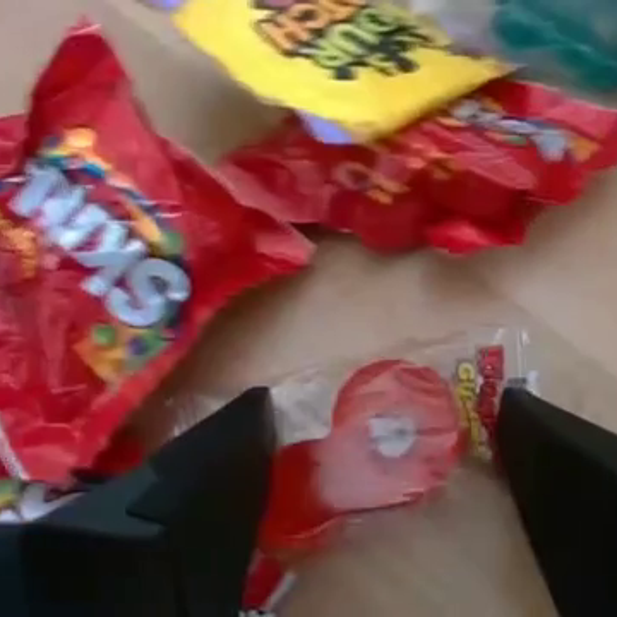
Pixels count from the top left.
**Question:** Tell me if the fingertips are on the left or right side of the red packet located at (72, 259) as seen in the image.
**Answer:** Right

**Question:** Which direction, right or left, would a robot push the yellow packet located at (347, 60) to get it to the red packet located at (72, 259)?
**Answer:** Left

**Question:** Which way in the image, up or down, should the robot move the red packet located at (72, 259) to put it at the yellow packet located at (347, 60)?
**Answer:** Up

